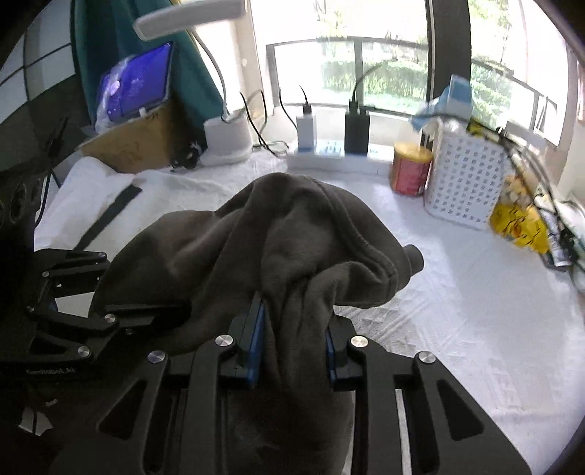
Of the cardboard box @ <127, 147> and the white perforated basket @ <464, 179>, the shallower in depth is the white perforated basket.
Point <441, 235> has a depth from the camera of 22.1 cm.
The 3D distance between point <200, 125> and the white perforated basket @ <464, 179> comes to 51.8 cm.
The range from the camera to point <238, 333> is 8.3 cm.
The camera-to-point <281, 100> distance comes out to 170.4 cm.
